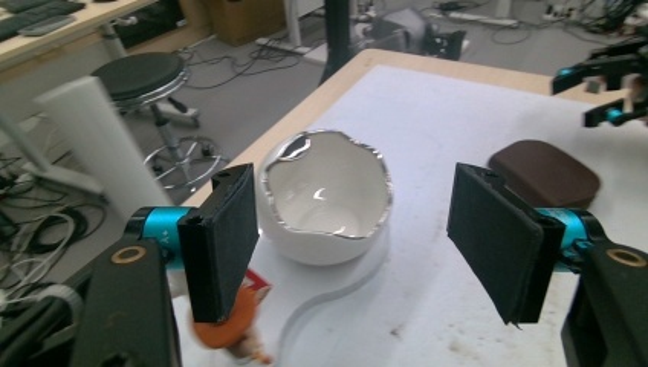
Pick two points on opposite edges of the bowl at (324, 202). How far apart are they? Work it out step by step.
Physical span ~ 13.7 cm
Edges: (324, 130), (324, 265)
Span in the image = 265 - 130 = 135 px
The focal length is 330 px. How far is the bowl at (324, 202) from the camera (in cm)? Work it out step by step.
Depth = focal length * physical span / span in the image = 330 * 13.7 / 135 = 33.5 cm
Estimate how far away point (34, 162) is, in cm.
137.2
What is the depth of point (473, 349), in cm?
28.0
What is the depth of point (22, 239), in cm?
120.3
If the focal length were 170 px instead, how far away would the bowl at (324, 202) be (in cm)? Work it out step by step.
Depth = focal length * physical span / span in the image = 170 * 13.7 / 135 = 17.3 cm
